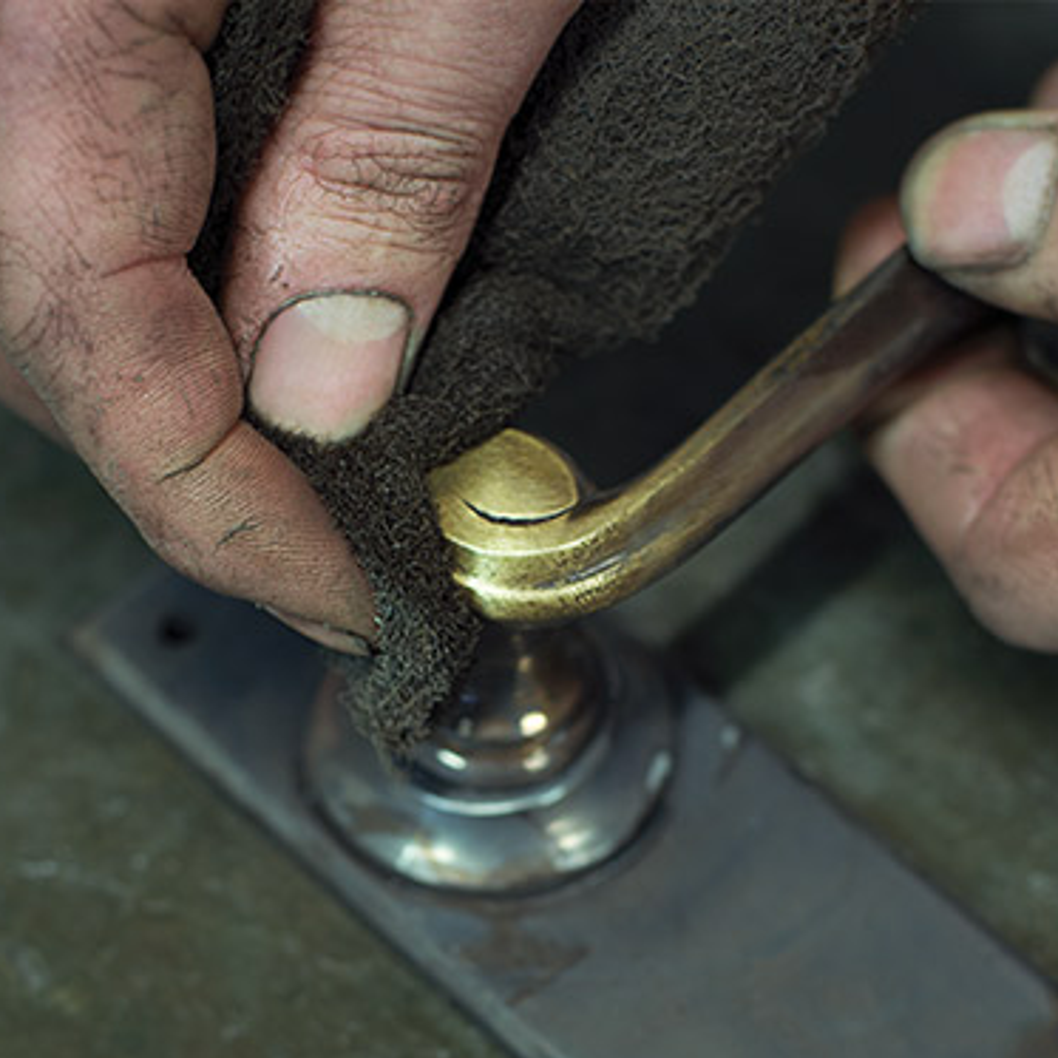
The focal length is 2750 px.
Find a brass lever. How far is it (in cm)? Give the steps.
Position in the image: (699, 480)
Endpoints: (460, 582), (971, 299)
Size in pixels = √((971 − 460)² + (582 − 299)²) = 584 px
Physical size ≈ 6.2 cm
Depth = focal length × physical size / size in pixels = 2750 × 6.2 / 584 = 29.2 cm
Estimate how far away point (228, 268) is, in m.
0.287
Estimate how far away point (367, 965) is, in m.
0.325
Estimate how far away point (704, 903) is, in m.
0.324
